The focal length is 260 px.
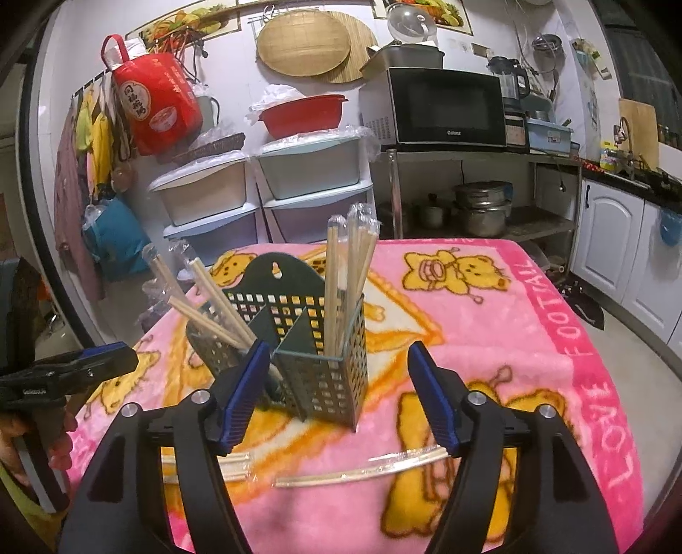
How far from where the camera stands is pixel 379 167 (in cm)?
99.6

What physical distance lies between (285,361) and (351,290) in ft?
0.269

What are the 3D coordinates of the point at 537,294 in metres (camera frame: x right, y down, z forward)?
(0.347, 0.025, 0.359)

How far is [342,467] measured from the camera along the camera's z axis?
0.198 meters

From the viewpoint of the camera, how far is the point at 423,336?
338 millimetres

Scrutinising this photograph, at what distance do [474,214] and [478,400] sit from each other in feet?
3.201

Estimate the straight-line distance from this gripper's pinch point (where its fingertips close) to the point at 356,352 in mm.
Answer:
102

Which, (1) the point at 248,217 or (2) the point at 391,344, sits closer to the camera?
(2) the point at 391,344

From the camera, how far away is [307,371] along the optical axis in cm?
20.8

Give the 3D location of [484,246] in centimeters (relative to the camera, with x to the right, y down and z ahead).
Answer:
(35.0, -8.1, 55.5)

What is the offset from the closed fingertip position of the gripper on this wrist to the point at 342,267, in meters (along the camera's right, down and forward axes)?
(0.002, -0.047, 0.093)

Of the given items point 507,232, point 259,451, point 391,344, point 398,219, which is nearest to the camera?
point 259,451

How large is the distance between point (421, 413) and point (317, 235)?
666 millimetres

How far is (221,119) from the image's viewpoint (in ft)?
2.760

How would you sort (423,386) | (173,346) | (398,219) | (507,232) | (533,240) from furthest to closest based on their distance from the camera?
(533,240) → (507,232) → (398,219) → (173,346) → (423,386)

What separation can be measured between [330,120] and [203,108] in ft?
1.751

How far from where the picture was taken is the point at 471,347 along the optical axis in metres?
0.294

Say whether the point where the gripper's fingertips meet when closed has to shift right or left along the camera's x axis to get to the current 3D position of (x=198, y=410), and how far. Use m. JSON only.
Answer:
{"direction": "left", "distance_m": 0.046}

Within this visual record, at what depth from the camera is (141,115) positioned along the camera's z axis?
1.842 ft

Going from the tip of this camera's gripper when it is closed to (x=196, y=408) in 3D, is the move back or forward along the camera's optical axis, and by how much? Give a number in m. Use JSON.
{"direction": "back", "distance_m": 0.060}

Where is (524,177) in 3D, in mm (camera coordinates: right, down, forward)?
(1131, -628, 1206)

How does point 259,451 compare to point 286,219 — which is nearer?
point 259,451

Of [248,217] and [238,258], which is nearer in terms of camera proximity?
[238,258]

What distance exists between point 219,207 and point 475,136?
84.1 cm

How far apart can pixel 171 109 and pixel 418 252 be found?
915 mm

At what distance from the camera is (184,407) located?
2.70 inches

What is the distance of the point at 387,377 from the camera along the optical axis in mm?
288
